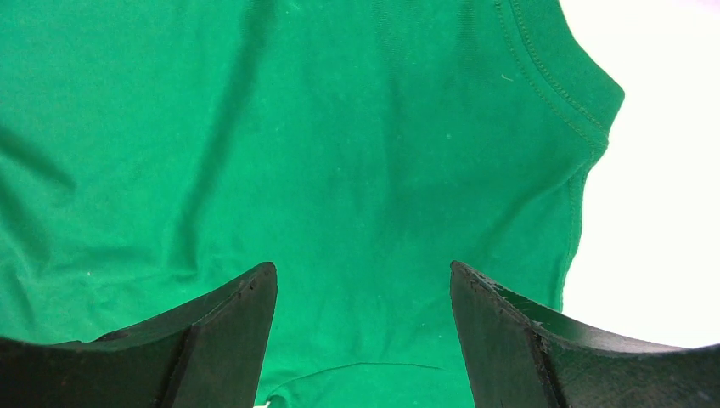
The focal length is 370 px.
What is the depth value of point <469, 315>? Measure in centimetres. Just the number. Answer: 12.2
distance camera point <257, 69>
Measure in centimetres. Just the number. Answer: 21.7
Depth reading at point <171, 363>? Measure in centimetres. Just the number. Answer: 6.8
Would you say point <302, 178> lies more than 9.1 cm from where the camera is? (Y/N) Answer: Y.
